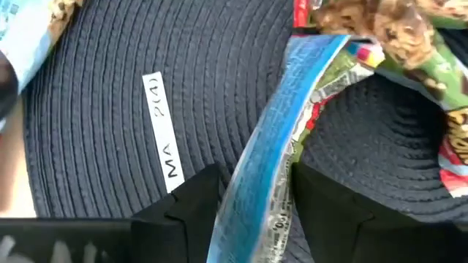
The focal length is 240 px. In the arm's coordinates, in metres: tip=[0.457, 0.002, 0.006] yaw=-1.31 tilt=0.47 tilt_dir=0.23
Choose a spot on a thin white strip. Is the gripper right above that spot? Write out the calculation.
Thin white strip: at (161, 121)
Spot straight below the gripper: (257, 175)
Error right in the picture: about -0.046 m
Error up in the picture: about 0.027 m
Picture right, in the arm's axes = (cos(yaw), sin(yaw)) = (cos(-1.31), sin(-1.31)) = (0.258, -0.966)
Picture up, in the arm's axes = (-sin(yaw), cos(yaw)) = (0.966, 0.258)
Move = error right * picture right + error up * picture up = -0.046 * (0.258, -0.966) + 0.027 * (0.966, 0.258) = (0.014, 0.051) m
New position = tip + move = (0.457, 0.002) + (0.014, 0.051) = (0.471, 0.053) m
Length of the move = sqrt(0.014^2 + 0.051^2) = 0.053 m
Lined up (within 0.02 m)? 0.053 >= 0.02, so no
